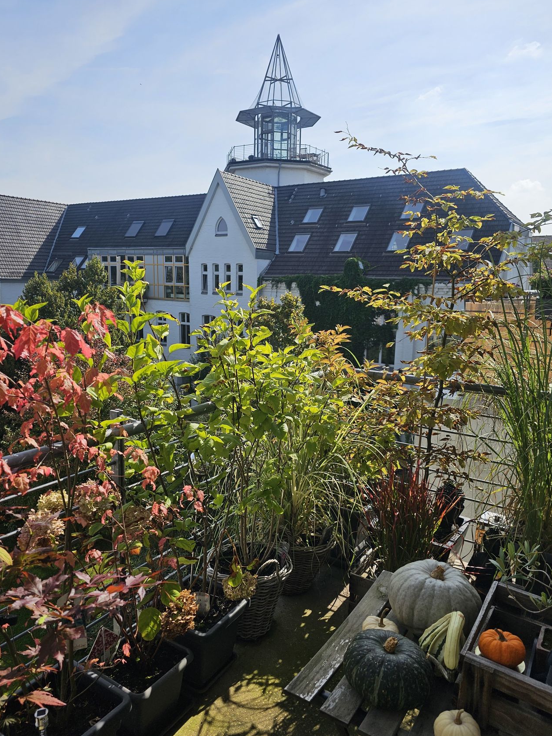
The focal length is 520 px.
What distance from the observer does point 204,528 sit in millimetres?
2298

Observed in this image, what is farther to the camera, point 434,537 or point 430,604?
point 434,537

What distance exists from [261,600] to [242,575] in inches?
10.1

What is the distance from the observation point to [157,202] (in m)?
25.0

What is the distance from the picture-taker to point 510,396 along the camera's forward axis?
2.07 m

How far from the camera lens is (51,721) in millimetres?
1536

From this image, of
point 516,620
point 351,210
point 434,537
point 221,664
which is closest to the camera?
point 516,620

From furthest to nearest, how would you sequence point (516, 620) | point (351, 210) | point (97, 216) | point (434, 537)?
point (97, 216) → point (351, 210) → point (434, 537) → point (516, 620)

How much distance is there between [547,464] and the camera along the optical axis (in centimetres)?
190

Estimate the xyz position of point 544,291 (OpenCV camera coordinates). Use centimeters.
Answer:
(111, -32, 214)

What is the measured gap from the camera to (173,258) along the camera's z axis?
878 inches

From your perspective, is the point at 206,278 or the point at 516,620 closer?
the point at 516,620

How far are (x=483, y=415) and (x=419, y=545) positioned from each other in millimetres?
735

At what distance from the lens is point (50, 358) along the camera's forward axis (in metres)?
1.40

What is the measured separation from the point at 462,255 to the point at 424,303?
0.32 metres

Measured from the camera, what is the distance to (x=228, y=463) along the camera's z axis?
8.31 ft

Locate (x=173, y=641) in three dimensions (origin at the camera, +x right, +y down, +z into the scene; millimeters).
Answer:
(-400, 1065, 1988)

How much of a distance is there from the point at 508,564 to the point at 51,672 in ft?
5.49

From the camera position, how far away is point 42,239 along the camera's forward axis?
2734cm

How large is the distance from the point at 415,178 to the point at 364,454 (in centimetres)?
175

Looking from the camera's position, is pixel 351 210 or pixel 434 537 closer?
pixel 434 537

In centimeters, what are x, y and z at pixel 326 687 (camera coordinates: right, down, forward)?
(21, 132, 210)

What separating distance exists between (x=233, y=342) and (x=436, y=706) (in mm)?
1433
